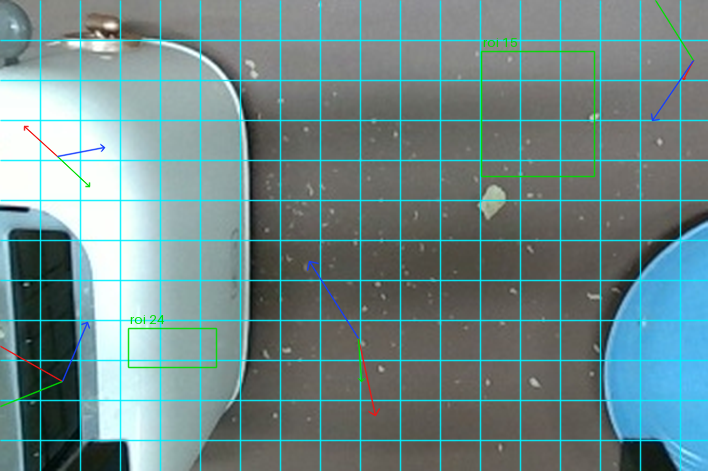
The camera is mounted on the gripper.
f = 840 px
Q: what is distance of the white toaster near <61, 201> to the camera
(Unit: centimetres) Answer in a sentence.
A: The white toaster near <61, 201> sits about 32.1 centimetres away.
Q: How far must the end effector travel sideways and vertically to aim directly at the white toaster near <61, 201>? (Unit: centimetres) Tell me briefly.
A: 13.3 centimetres left and 2.6 centimetres up, roughly.
